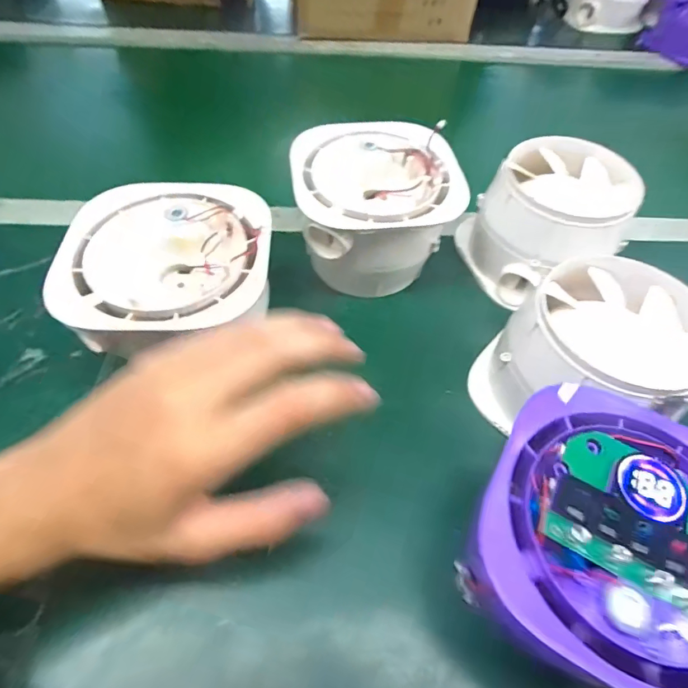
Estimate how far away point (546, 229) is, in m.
0.366
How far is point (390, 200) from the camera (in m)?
0.351
